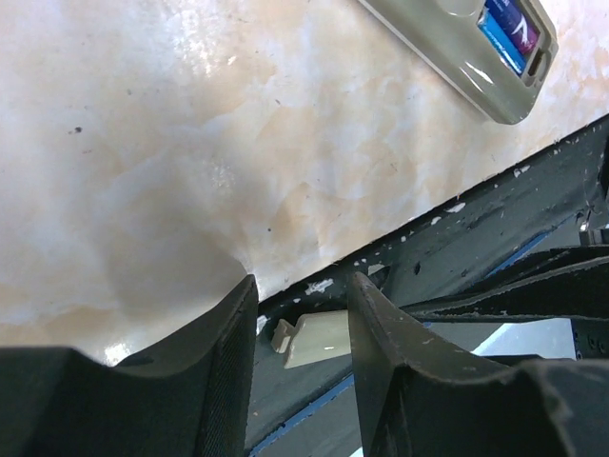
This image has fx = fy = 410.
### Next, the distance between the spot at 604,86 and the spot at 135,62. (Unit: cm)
31.4 centimeters.

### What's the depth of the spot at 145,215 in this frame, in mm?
120 millimeters.

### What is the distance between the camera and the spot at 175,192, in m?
0.123 meters.

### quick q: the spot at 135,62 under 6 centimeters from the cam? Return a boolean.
False

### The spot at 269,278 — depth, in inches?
6.2 inches.

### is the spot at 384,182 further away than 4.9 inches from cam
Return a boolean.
True

